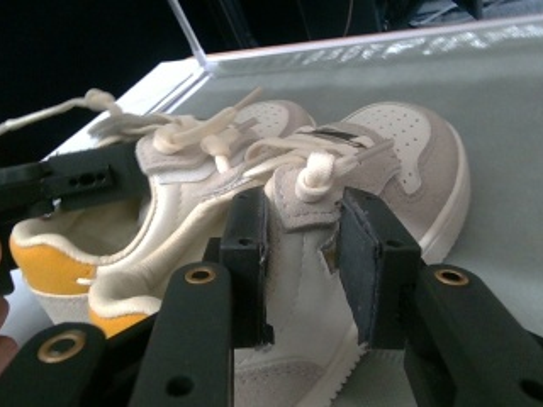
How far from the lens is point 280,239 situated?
0.093 metres

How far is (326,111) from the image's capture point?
10.53 inches

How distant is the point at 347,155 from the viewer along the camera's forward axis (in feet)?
0.361

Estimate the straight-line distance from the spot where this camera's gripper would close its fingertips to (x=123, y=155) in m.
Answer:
0.074

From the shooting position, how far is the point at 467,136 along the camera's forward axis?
19.6 cm

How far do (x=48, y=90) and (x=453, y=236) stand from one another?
1.055 metres

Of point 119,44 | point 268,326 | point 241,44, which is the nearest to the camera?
point 268,326

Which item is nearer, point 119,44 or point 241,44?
point 119,44

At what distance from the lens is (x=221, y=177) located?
123 mm

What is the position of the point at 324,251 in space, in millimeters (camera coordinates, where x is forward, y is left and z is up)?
(97, -14, -13)

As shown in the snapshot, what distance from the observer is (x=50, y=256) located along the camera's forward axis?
0.113 metres

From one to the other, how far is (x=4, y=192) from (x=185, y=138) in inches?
2.74

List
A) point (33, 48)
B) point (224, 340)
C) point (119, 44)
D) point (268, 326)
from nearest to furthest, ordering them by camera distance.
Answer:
point (224, 340) < point (268, 326) < point (33, 48) < point (119, 44)

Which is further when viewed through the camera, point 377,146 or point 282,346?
point 377,146

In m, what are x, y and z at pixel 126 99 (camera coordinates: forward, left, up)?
(0.472, 0.187, 0.135)

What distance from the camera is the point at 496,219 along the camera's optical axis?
0.507 feet

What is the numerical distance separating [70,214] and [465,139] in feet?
0.627

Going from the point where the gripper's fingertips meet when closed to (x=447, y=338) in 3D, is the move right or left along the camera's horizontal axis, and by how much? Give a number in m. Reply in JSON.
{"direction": "right", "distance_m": 0.019}

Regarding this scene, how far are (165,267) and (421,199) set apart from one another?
0.089 meters

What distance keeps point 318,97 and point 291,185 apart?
20.4 cm

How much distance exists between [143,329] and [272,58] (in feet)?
1.157

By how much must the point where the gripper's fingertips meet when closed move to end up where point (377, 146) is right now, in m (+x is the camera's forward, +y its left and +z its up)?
(0.009, -0.027, 0.025)

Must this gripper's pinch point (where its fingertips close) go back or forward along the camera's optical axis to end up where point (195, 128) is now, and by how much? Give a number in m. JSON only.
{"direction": "forward", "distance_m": 0.026}

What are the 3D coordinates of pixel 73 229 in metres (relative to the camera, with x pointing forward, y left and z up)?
(0.138, 0.075, -0.010)

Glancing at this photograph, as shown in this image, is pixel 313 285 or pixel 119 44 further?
pixel 119 44

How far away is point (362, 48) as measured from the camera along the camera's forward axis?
31.0cm

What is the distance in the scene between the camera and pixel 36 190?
0.440ft
